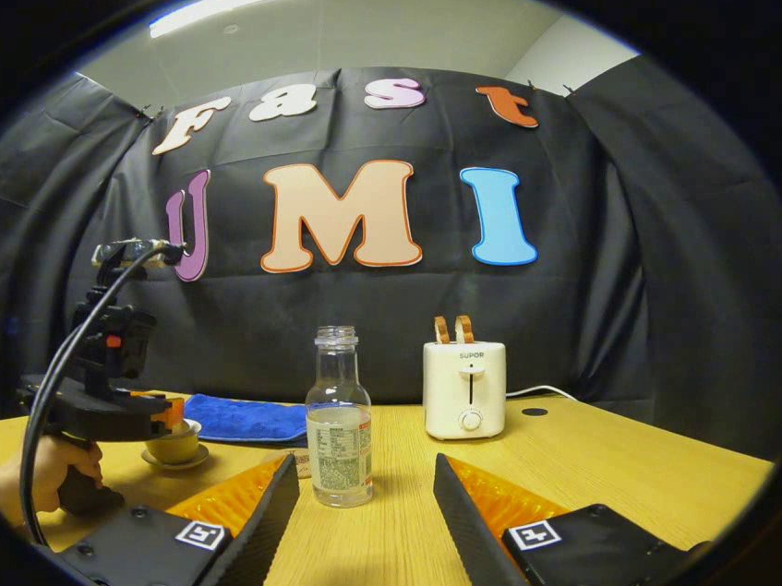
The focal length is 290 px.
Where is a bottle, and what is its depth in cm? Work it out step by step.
Location: (336, 398)
Endpoints: (306, 417), (370, 415)
Size in the image = √((370 - 306)² + (417 - 415)²) = 64 px
Physical size ≈ 6.0 cm
Depth = focal length × physical size / size in the image = 290 × 6.0 / 64 = 27.2 cm
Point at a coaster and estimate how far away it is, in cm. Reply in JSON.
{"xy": [197, 460], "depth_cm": 28.9}
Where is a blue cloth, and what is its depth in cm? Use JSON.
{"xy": [237, 421], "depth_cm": 44.8}
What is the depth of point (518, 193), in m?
0.621
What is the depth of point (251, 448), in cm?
39.6
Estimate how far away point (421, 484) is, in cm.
30.5
